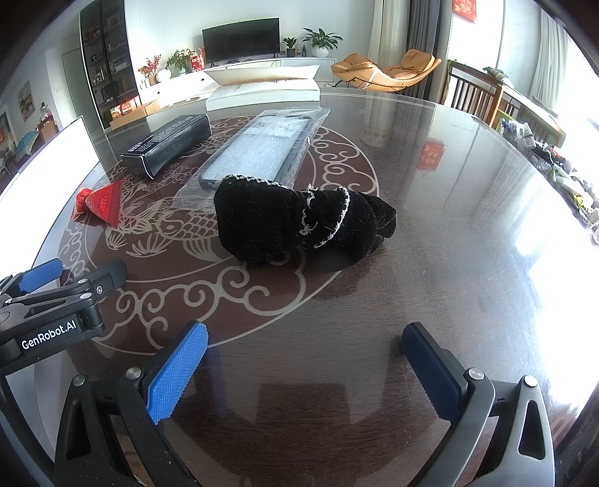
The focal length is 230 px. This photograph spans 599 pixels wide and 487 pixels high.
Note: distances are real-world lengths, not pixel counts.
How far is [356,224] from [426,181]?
0.145 m

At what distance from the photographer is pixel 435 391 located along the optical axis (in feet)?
0.223

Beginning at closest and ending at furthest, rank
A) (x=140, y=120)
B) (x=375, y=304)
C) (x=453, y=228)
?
1. (x=375, y=304)
2. (x=453, y=228)
3. (x=140, y=120)

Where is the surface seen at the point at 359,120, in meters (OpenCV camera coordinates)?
(0.083, -0.198, 0.286)

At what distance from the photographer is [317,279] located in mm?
135

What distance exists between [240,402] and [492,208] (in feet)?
0.919

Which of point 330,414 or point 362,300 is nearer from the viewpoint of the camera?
point 330,414

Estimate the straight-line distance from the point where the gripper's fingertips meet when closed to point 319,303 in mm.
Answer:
14

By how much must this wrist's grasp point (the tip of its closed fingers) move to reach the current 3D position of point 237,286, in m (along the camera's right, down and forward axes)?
(-0.040, -0.019, 0.002)

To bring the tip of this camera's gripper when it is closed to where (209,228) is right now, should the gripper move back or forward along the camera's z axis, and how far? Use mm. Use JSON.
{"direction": "forward", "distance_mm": 30}

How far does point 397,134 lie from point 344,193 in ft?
0.758

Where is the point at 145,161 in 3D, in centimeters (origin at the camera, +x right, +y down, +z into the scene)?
(-16.0, -9.7, 18.0)

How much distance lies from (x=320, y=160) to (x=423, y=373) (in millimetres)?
199

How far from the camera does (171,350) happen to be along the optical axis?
78 mm

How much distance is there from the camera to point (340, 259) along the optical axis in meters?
0.128

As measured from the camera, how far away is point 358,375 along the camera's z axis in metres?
0.102

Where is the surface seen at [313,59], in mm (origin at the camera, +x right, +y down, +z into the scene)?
(120, -2161, 1844)

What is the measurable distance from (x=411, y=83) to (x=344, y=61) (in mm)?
662

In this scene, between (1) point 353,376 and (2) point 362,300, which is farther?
(2) point 362,300

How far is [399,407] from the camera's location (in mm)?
90

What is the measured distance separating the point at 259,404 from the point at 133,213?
19.6 centimetres

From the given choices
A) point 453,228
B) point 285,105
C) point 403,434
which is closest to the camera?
point 403,434

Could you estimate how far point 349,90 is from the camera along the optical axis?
0.407 m

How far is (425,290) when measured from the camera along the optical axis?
130 millimetres

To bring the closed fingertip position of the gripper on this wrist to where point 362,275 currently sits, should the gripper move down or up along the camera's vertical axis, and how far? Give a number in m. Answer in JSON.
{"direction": "up", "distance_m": 0.025}

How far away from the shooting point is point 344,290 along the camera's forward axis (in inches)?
5.15

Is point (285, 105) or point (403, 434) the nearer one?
point (403, 434)
